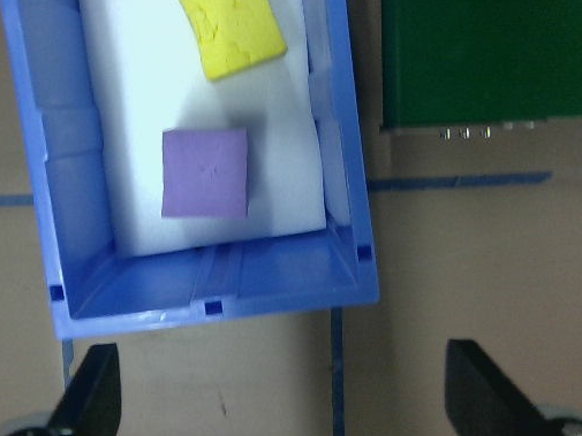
In the real world, how wide is the purple block at (205, 171) in centimeters?
Answer:
approximately 5.8 cm
Length of the straight line joining the purple block at (205, 171) and the yellow block at (231, 18) in centimeters?
Answer:
approximately 10.6 cm
Could you estimate how far the yellow block at (231, 18) is from the camera in centimeters?
Answer:
approximately 36.3 cm
